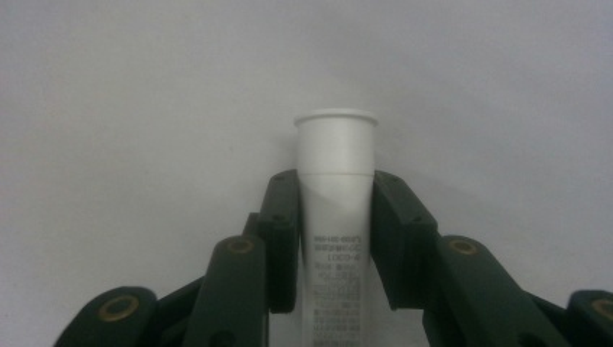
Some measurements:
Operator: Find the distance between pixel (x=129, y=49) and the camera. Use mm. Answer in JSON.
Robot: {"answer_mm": 126}
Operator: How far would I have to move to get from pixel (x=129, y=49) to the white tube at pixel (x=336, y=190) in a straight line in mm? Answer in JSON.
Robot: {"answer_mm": 107}
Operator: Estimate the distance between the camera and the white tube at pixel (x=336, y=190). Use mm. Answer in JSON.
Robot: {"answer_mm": 76}
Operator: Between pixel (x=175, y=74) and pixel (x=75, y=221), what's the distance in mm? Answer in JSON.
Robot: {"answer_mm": 68}
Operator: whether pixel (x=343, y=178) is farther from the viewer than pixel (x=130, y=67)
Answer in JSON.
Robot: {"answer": false}
